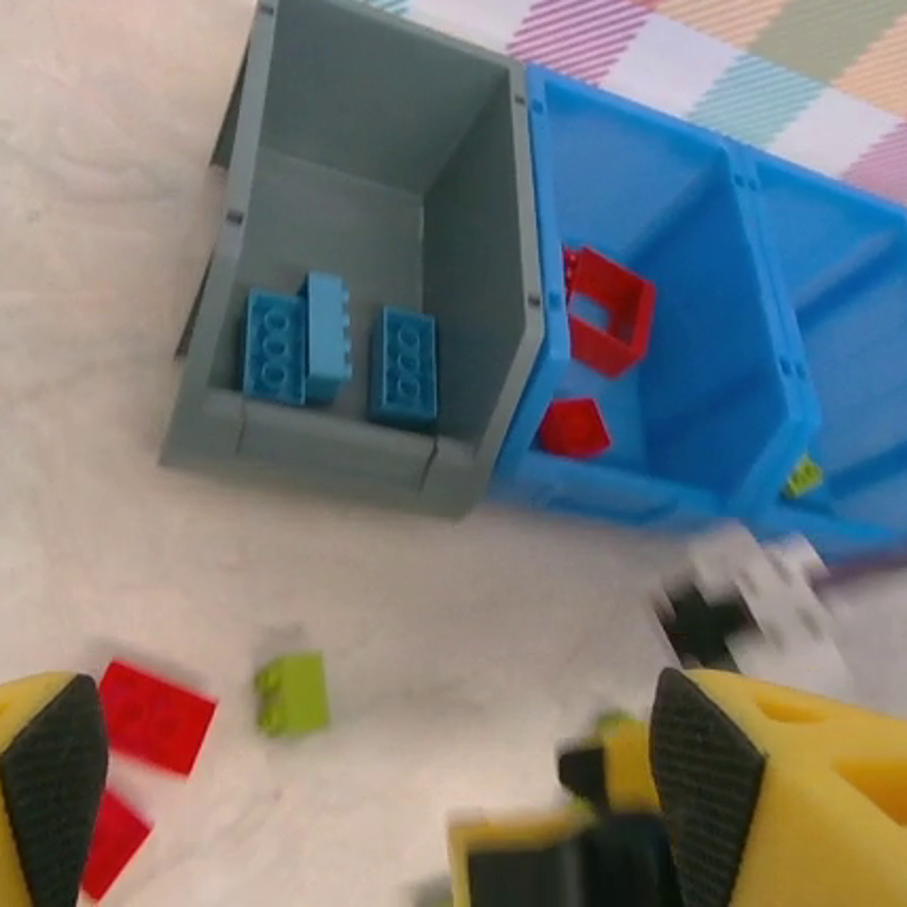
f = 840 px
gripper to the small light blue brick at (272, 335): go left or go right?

Left.

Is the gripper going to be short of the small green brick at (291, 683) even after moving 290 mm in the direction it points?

Nope.

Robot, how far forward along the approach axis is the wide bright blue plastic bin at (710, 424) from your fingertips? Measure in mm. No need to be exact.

354 mm.

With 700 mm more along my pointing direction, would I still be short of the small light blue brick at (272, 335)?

Nope.

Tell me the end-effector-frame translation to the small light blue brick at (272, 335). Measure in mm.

51 mm left; 88 mm down; 337 mm forward.

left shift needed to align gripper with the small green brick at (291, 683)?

Yep.

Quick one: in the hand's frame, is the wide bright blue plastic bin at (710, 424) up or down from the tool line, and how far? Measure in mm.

149 mm down.

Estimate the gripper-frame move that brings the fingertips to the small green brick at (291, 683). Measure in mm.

34 mm left; 188 mm down; 194 mm forward.

